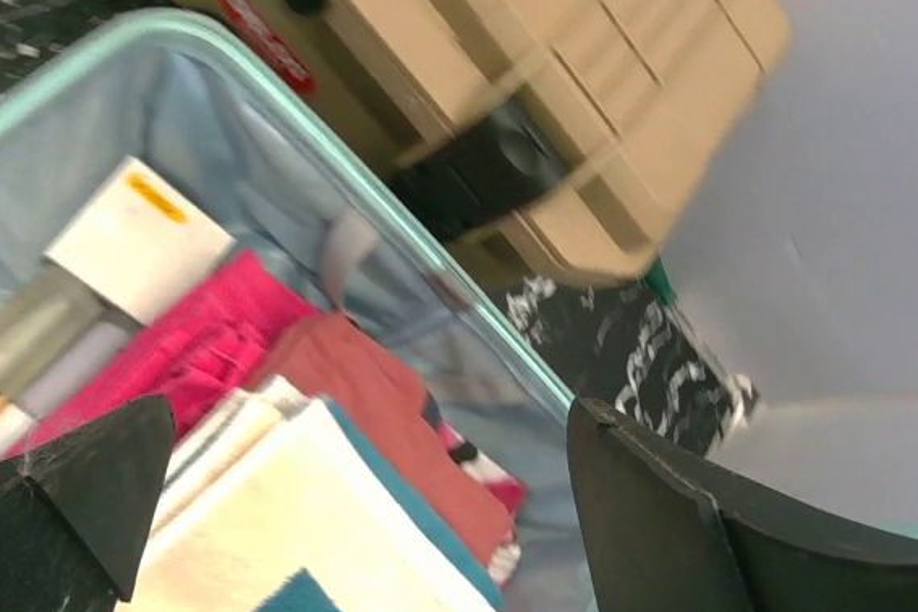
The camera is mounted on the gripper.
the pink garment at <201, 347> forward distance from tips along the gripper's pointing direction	0.130 metres
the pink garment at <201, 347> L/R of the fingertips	left
